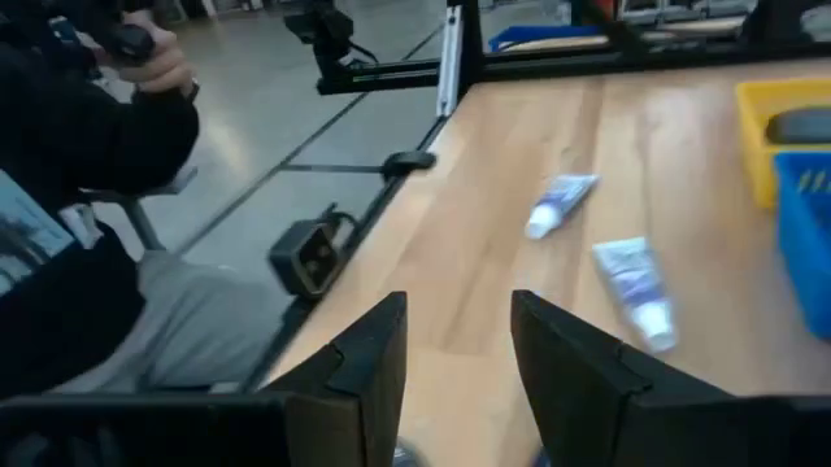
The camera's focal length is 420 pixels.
If I add a logo on one half, which half keeps it off the blue bin seen at [803, 167], right or left? Left.
If someone looks at a mirrored copy of this photo, which side, right or left, should they search for the blue bin seen at [803, 167]? Left.
